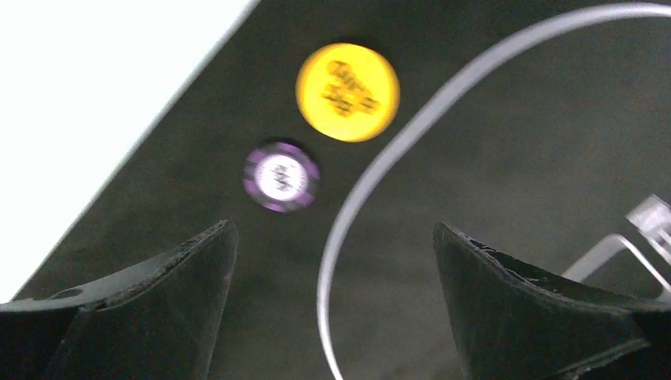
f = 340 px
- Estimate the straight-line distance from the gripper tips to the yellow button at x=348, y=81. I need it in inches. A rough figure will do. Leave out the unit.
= 3
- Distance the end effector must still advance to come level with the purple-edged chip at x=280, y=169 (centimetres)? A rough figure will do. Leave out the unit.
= 5
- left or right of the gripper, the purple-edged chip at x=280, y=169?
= left
